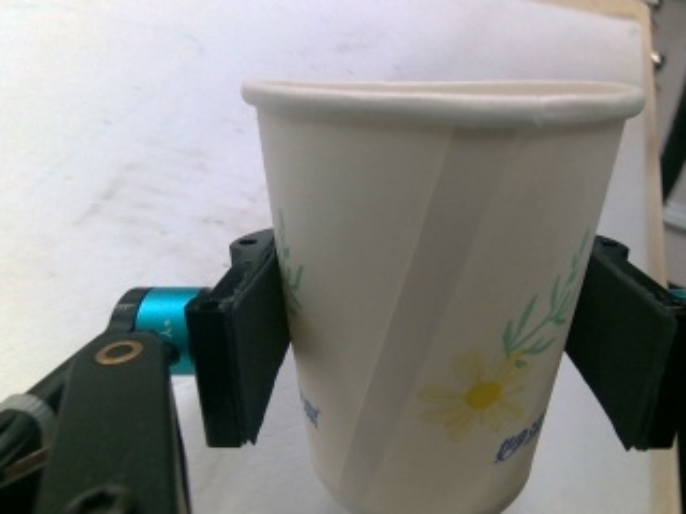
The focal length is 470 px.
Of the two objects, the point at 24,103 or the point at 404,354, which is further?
the point at 24,103

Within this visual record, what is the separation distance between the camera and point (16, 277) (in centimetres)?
21.3

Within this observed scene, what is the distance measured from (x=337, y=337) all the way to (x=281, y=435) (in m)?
0.100

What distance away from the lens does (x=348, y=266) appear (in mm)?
72

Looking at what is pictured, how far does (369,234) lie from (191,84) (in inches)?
11.33

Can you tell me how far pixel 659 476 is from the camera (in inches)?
6.00

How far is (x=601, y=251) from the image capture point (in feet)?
0.290

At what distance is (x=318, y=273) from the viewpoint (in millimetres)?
77

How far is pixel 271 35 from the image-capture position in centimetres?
35.9

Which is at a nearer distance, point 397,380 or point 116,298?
point 397,380

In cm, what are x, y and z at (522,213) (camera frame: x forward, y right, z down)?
(6.1, 2.4, -0.6)

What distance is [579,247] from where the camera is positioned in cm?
7.0

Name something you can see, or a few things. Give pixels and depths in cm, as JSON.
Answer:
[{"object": "single paper cup", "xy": [440, 290], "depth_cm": 6.8}]

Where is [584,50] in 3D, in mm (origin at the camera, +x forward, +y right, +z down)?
(353, 192, -165)

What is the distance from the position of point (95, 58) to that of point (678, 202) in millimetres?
1127

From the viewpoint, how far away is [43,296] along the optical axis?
0.675ft

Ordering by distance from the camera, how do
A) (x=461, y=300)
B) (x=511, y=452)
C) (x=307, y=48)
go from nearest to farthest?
1. (x=461, y=300)
2. (x=511, y=452)
3. (x=307, y=48)

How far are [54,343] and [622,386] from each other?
0.198 m
